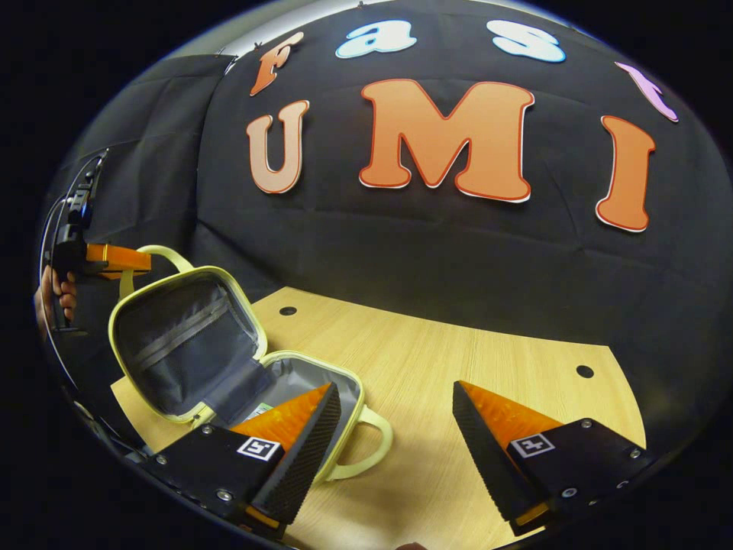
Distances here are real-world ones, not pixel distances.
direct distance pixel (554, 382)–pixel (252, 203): 1.018 metres
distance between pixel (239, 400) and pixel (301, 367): 0.144 metres
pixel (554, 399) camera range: 0.328 metres
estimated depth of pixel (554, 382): 0.376 metres
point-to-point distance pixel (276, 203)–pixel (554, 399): 0.911 metres
